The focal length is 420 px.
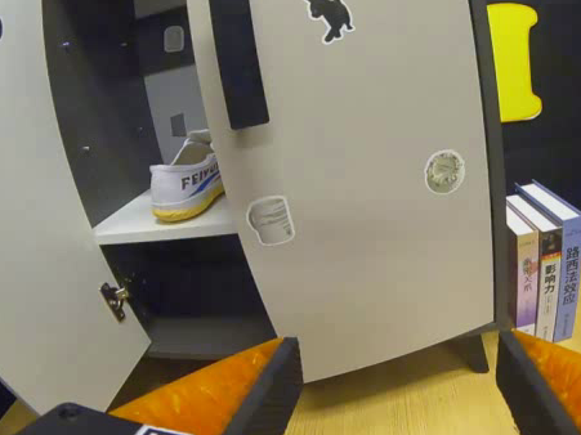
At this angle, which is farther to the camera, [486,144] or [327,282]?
[327,282]

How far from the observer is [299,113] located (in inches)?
14.07

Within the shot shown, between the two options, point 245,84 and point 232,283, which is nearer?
point 245,84

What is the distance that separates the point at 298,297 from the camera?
433 mm

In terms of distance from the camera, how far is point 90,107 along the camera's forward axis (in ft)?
1.730

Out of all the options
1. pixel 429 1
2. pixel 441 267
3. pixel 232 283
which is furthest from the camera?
pixel 232 283

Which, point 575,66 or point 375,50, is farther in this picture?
point 575,66

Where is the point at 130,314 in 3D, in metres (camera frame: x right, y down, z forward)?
(-0.229, 0.158, 0.536)

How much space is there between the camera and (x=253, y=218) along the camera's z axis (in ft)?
1.298

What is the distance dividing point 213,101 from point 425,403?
498 mm

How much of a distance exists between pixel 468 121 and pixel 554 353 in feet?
1.004

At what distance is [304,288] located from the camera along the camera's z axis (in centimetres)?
42.9

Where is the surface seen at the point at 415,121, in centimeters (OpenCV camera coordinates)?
(11.4, -10.0, 35.7)

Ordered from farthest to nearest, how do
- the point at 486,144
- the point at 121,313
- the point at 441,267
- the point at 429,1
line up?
the point at 121,313, the point at 441,267, the point at 486,144, the point at 429,1

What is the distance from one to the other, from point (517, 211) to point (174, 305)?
1.838 ft

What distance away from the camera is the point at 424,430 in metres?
0.453

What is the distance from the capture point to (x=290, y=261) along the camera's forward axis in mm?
415

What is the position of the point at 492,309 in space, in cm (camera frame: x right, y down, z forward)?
(24.2, 13.9, 45.9)

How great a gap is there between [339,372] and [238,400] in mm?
411

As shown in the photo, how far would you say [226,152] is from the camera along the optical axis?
0.372m

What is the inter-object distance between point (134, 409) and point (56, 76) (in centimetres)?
50.2

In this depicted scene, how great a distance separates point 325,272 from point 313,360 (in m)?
0.144

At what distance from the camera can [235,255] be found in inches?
30.75
